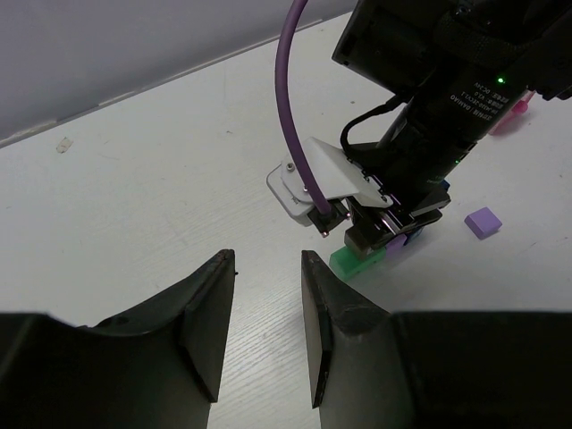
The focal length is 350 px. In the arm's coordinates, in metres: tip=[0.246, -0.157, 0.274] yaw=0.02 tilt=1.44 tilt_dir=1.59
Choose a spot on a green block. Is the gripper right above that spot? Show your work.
Green block: pixel (346, 265)
Going straight down, the gripper lands at: (280, 365)
Error right in the picture ≈ 0.074 m
Error up in the picture ≈ 0.100 m
Picture right, in the arm's axes = (cos(yaw), sin(yaw)) = (cos(0.02), sin(0.02)) = (1.000, 0.020)
Picture up, in the arm's axes = (-sin(yaw), cos(yaw)) = (-0.020, 1.000)
Move = error right * picture right + error up * picture up = 0.074 * (1.000, 0.020) + 0.100 * (-0.020, 1.000) = (0.072, 0.101) m
Target = tip + move = (0.246, -0.157) + (0.072, 0.101) = (0.318, -0.056) m
Length of the move = sqrt(0.072^2 + 0.101^2) = 0.124 m
Lined up (within 0.02 m)? 0.124 >= 0.02, so no
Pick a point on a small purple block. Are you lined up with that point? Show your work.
Small purple block: pixel (483, 222)
Going straight down, the gripper lands at: (280, 365)
Error right in the picture ≈ 0.252 m
Error up in the picture ≈ 0.160 m
Picture right, in the arm's axes = (cos(yaw), sin(yaw)) = (cos(0.02), sin(0.02)) = (1.000, 0.020)
Picture up, in the arm's axes = (-sin(yaw), cos(yaw)) = (-0.020, 1.000)
Move = error right * picture right + error up * picture up = 0.252 * (1.000, 0.020) + 0.160 * (-0.020, 1.000) = (0.249, 0.165) m
Target = tip + move = (0.246, -0.157) + (0.249, 0.165) = (0.495, 0.008) m
Length of the move = sqrt(0.249^2 + 0.165^2) = 0.299 m
Lined up (within 0.02 m)? 0.299 >= 0.02, so no
